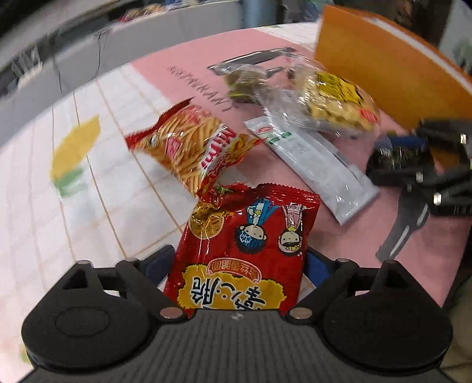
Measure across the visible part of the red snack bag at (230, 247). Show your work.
Physical span: about 6.9 cm
Edges: (182, 236), (303, 265)
Span in pixels = sqrt((303 - 182)^2 + (265 - 236)^2) = 124 px
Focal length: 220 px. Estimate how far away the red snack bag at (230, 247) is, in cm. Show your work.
Depth = focal length * physical span / span in pixels = 220 * 6.9 / 124 = 12.2 cm
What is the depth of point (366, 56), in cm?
21.7
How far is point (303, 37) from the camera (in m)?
0.39
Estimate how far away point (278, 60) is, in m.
0.30
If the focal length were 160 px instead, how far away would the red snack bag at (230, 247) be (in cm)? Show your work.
Depth = focal length * physical span / span in pixels = 160 * 6.9 / 124 = 8.9 cm
